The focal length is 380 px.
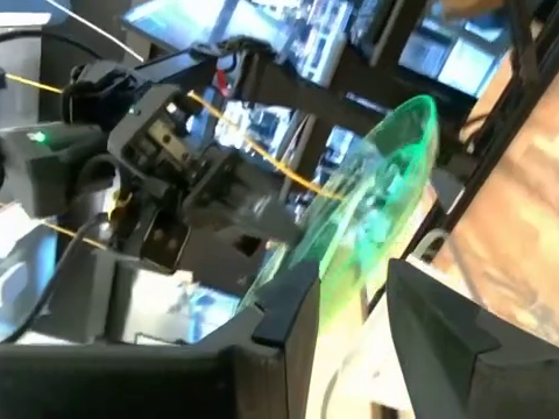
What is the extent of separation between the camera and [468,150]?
610 millimetres

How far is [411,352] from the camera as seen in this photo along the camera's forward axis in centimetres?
8.5

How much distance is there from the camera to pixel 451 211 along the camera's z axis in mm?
620

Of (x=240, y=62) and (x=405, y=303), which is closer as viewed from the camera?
(x=405, y=303)

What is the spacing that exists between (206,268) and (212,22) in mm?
2783

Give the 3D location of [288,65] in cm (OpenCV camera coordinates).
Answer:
(1.4, -20.9, 54.9)

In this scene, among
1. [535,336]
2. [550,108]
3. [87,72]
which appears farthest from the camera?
[550,108]

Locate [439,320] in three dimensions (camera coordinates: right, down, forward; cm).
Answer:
(3.1, 2.1, 7.0)

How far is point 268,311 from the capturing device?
7.3cm

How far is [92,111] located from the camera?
330mm

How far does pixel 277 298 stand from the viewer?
79 mm

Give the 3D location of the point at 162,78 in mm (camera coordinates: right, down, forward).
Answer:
(-128, -145, 430)

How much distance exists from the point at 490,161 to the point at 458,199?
80 millimetres

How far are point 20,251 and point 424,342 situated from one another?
13.185ft

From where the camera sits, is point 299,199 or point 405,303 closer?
point 405,303

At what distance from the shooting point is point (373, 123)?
560 mm

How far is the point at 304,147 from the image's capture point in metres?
1.013

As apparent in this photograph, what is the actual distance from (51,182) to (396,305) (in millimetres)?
268

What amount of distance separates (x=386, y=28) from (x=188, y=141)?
75.2 centimetres

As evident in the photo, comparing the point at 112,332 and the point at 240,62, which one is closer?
the point at 240,62

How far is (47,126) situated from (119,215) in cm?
9.5

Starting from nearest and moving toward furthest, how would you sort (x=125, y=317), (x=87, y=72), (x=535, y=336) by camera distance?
(x=535, y=336)
(x=87, y=72)
(x=125, y=317)

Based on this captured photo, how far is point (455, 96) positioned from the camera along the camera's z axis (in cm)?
82.3
